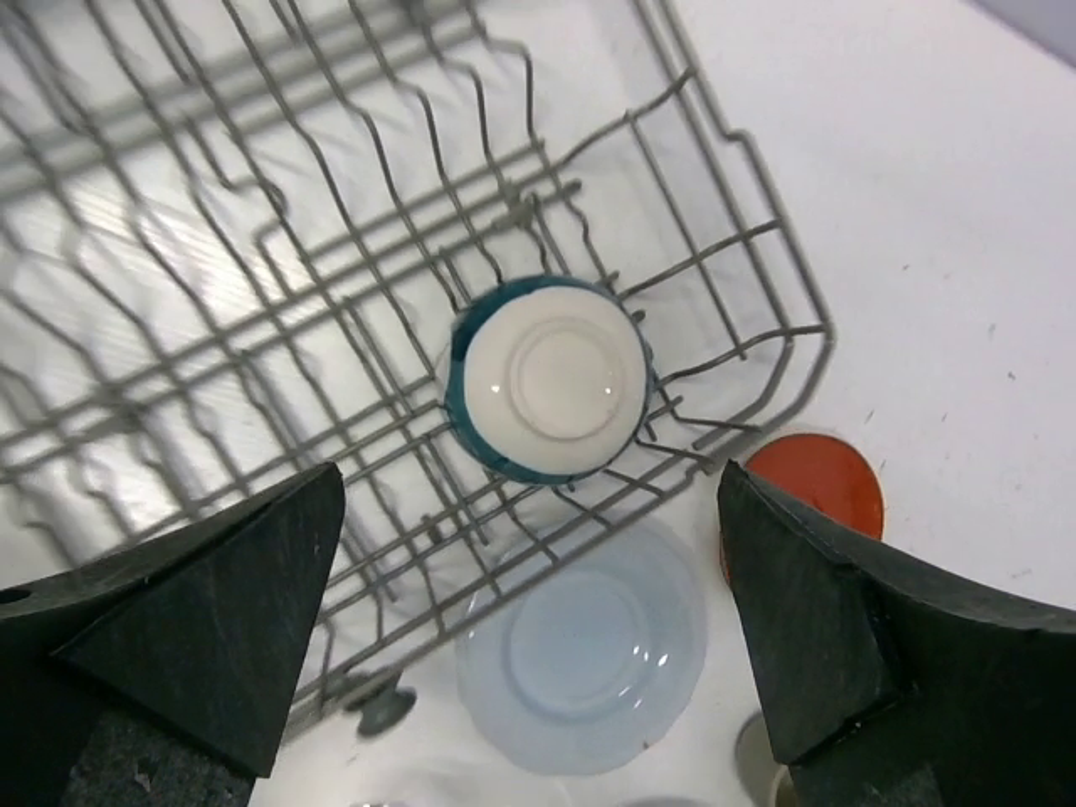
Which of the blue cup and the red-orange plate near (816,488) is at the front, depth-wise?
The blue cup.
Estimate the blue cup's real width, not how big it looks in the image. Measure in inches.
Approx. 3.9 inches.
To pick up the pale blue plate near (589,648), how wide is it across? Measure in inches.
Approx. 6.1 inches.
